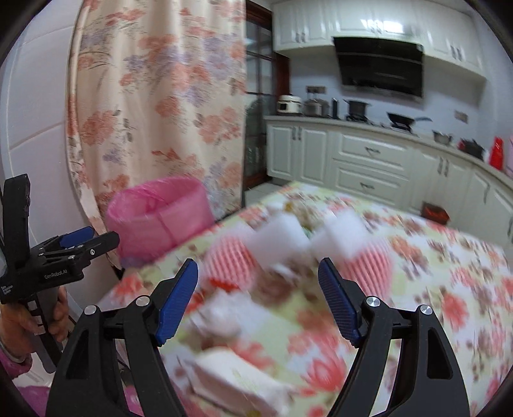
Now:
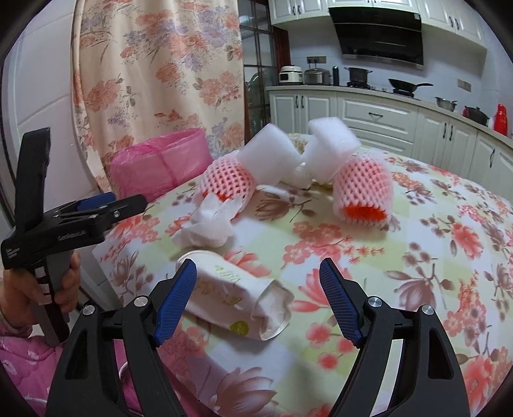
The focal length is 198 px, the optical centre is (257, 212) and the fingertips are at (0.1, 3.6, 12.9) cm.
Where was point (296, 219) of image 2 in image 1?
[299, 307]
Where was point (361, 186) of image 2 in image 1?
[365, 283]
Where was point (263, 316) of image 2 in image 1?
[274, 411]
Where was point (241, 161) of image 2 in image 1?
[246, 245]
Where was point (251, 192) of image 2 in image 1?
[255, 276]
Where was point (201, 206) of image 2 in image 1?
[211, 305]
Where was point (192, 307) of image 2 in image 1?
[209, 395]
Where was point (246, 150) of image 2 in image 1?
[253, 236]
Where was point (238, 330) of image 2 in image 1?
[252, 416]
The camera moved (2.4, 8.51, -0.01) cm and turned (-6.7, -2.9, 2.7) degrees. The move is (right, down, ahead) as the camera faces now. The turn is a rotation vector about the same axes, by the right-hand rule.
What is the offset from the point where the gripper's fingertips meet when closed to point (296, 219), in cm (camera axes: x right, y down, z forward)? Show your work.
In image 1: (299, 307)
Lens distortion: too large to triangulate
Depth by eye ≈ 25.0 cm
Right of the camera = (x − centre x) × depth ÷ focal length = (296 − 257) × 25.0 ÷ 198 = 4.9 cm
Down from the camera = (y − centre y) × depth ÷ focal length = (219 − 212) × 25.0 ÷ 198 = 0.9 cm
From the fingertips = (right, down, depth) − fingertips = (4.9, 0.9, 25.0) − (0.1, 3.6, 12.9) = (4.8, -2.7, 12.1) cm
Is that point where the fingertips would close? no
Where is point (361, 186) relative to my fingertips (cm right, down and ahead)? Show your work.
In image 1: (365, 283)
Lens distortion: too large to triangulate
Depth by eye ≈ 20.6 cm
Right of the camera ≈ 12.1 cm
Down from the camera ≈ -3.0 cm
From the fingertips = (right, down, depth) − fingertips = (12.1, -3.0, 20.6) − (0.1, 3.6, 12.9) = (12.0, -6.6, 7.7) cm
Is that point where the fingertips would close? no
